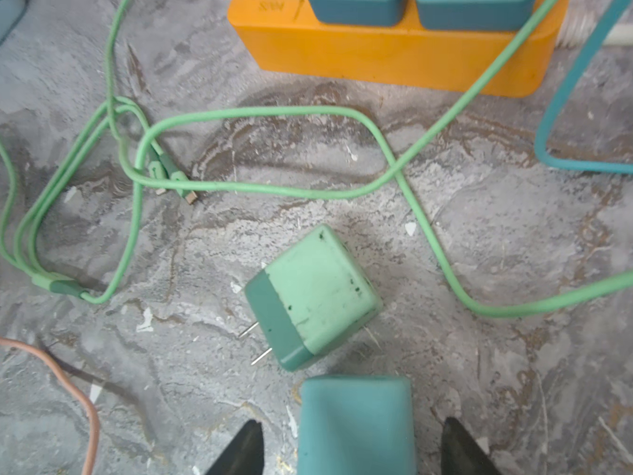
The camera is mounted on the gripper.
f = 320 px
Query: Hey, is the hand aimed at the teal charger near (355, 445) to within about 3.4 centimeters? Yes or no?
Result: Yes
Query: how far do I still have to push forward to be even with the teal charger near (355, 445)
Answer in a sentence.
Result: Measured along the approach axis, the fingertips are short of the teal charger near (355, 445) by 9 millimeters.
